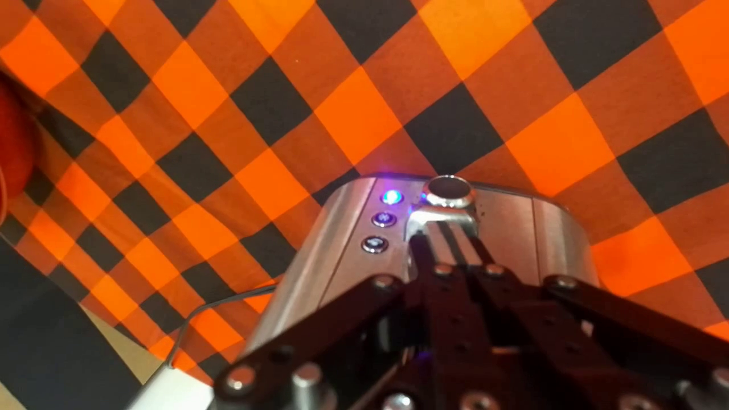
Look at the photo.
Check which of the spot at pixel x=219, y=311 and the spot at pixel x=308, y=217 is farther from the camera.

the spot at pixel x=219, y=311

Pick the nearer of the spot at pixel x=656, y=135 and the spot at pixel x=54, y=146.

the spot at pixel x=656, y=135

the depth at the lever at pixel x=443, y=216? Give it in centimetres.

17.2 cm

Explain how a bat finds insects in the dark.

It makes high-pitched calls and listens for the echoes that bounce back.

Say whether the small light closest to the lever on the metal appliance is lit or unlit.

lit

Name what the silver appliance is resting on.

a checkered cloth

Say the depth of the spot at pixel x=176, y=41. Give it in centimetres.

25.2 cm

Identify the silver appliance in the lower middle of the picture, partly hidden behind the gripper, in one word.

toaster

